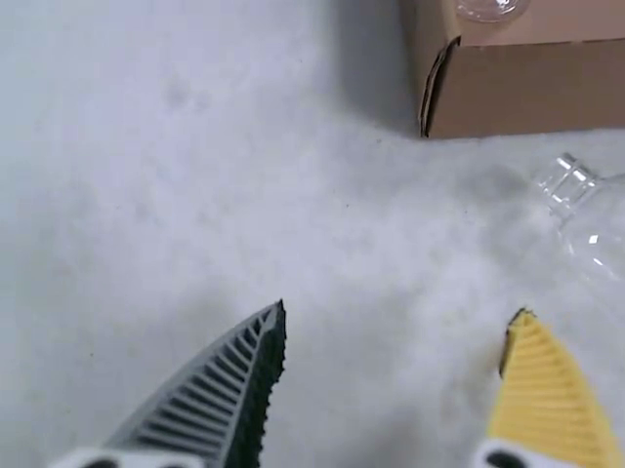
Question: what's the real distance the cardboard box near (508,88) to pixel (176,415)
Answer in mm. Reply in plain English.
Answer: A string stretched from the cardboard box near (508,88) to pixel (176,415) would measure 138 millimetres.

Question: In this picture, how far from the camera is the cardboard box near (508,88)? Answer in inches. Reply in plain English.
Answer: The depth of the cardboard box near (508,88) is 5.8 inches.

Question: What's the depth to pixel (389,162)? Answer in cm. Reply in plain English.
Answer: From the viewpoint of this photo, pixel (389,162) is 17.9 centimetres away.

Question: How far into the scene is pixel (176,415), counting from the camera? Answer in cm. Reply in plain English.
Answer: Seen from the camera, pixel (176,415) lies at a depth of 8.5 centimetres.

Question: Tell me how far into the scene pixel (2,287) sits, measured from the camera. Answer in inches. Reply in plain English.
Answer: Pixel (2,287) lies at roughly 6.7 inches from the camera.

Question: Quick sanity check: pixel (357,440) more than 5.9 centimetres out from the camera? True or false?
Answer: true

